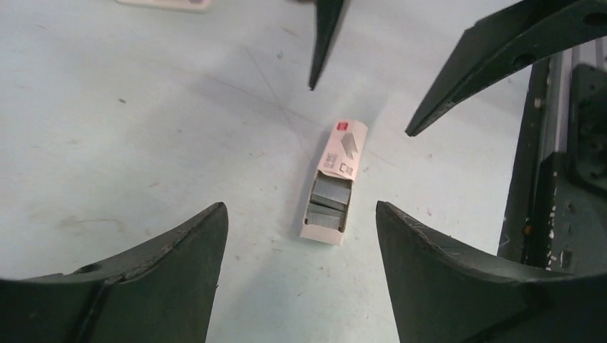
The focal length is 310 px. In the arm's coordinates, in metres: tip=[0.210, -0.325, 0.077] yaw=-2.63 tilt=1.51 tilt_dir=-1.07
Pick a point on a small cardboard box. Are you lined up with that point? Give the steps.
Small cardboard box: at (323, 229)
Spot straight below the gripper: (291, 259)
Gap right in the image ≈ 0.021 m
Gap up in the image ≈ 0.018 m
Image right, in the arm's axes = (cos(yaw), sin(yaw)) = (cos(-2.63), sin(-2.63)) = (-0.872, -0.490)
Image up, in the arm's axes = (-sin(yaw), cos(yaw)) = (0.490, -0.872)
Move = gap right · image right + gap up · image up = 0.021 · (-0.872, -0.490) + 0.018 · (0.490, -0.872) = (-0.009, -0.026) m
Goal = tip + move = (0.210, -0.325) + (-0.009, -0.026) = (0.201, -0.351) m
Distance to move = √((-0.009)² + (-0.026)²) = 0.028 m
Lined up (within 0.02 m)? 0.028 ≥ 0.02, so no
